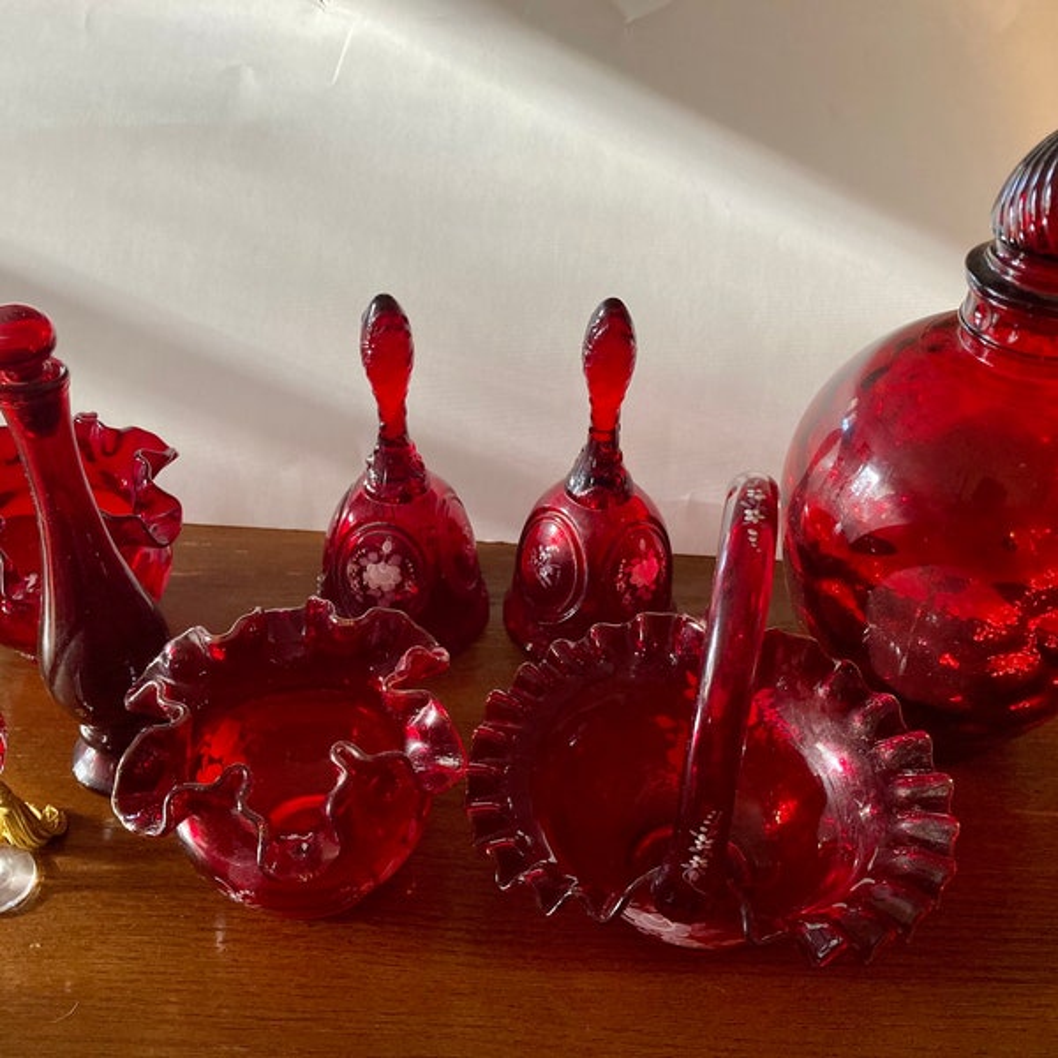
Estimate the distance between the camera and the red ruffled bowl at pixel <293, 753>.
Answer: 806 mm.
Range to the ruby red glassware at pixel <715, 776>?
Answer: 706 mm.
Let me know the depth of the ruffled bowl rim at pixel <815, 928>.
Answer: 689 mm.
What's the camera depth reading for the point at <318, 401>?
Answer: 1094 mm.
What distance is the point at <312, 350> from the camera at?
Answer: 1112 mm.
